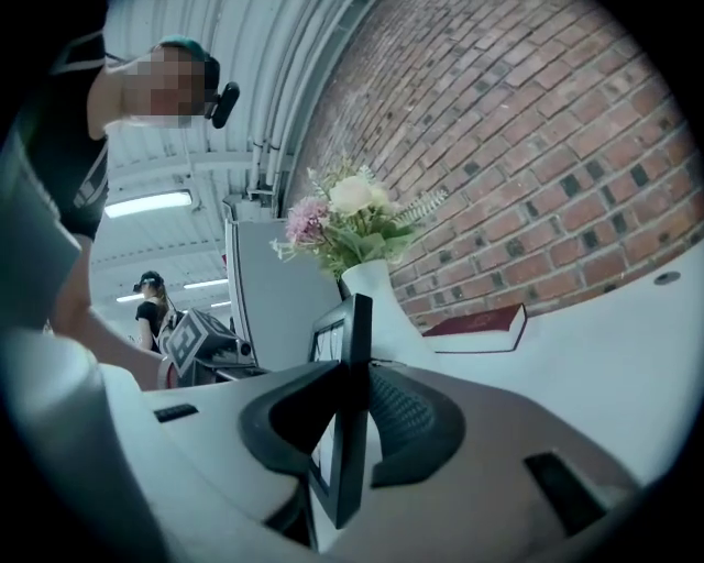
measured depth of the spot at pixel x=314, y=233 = 6.4 in.
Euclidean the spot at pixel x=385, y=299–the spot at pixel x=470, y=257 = 14.7 in.
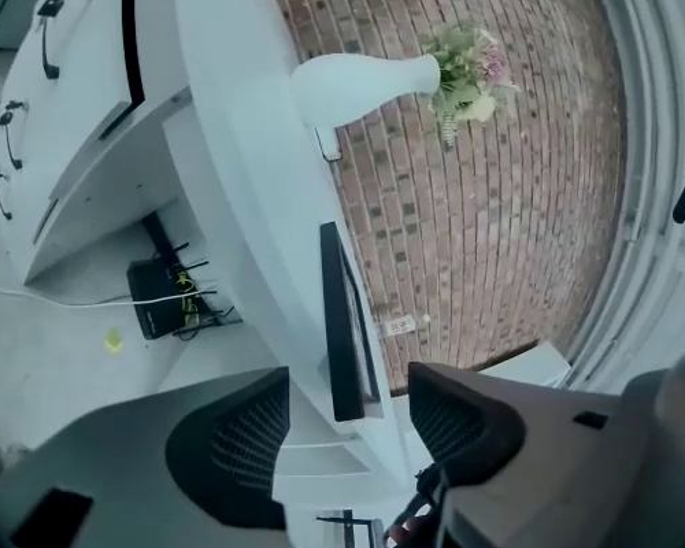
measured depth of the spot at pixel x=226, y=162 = 2.6 in.
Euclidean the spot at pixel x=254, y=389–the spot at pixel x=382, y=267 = 29.5 in.
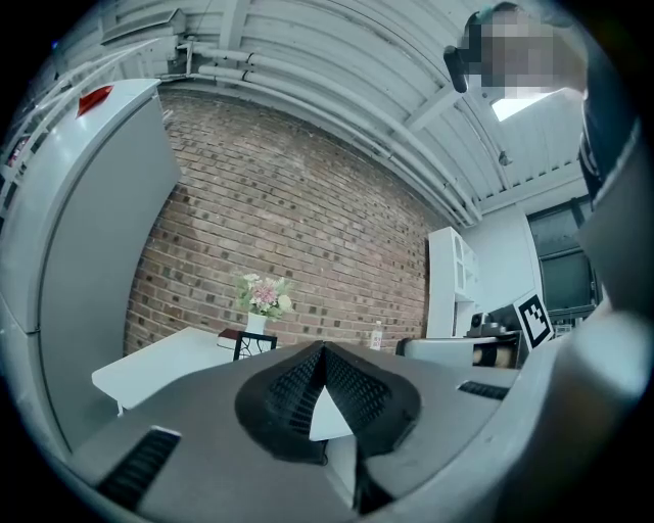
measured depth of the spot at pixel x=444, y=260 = 50.3 in.
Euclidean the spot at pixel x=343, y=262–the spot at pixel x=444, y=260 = 40.9 in.
